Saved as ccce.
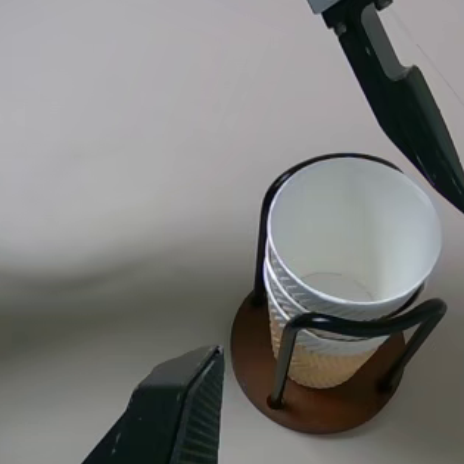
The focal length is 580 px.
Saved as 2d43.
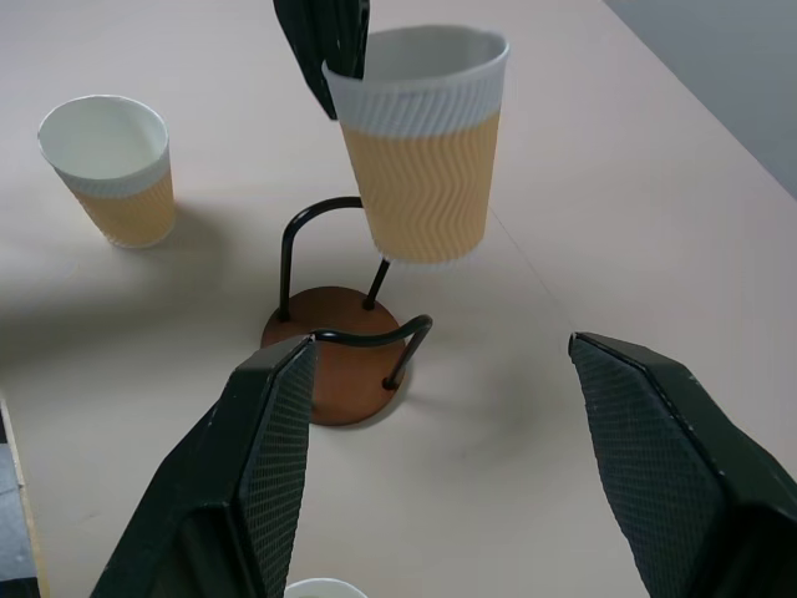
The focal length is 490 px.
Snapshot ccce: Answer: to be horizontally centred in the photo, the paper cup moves left.
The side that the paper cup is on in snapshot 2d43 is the left.
